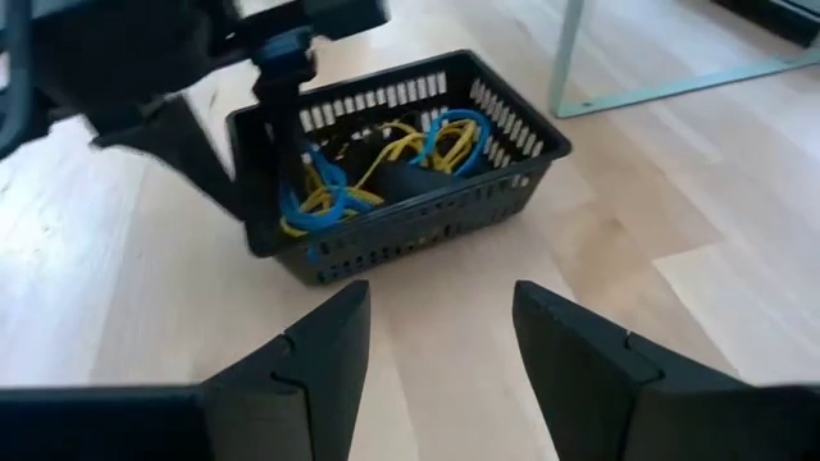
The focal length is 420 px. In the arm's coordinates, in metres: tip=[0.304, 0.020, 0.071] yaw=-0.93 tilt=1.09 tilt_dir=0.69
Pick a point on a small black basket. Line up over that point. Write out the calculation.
Small black basket: pixel (449, 82)
Spot straight below the gripper: (452, 412)
Offset right in the picture: about 0.011 m
Offset up in the picture: about 0.189 m
Picture right, in the arm's axes = (cos(yaw), sin(yaw)) = (cos(-0.93), sin(-0.93)) = (0.598, -0.802)
Picture up, in the arm's axes = (-sin(yaw), cos(yaw)) = (0.802, 0.598)
Move = offset right * picture right + offset up * picture up = 0.011 * (0.598, -0.802) + 0.189 * (0.802, 0.598) = (0.158, 0.104) m
Goal = tip + move = (0.304, 0.020) + (0.158, 0.104) = (0.462, 0.124) m
Length of the move = sqrt(0.158^2 + 0.104^2) = 0.189 m
Lined up before moving (within 0.02 m)? 0.189 >= 0.02, so no
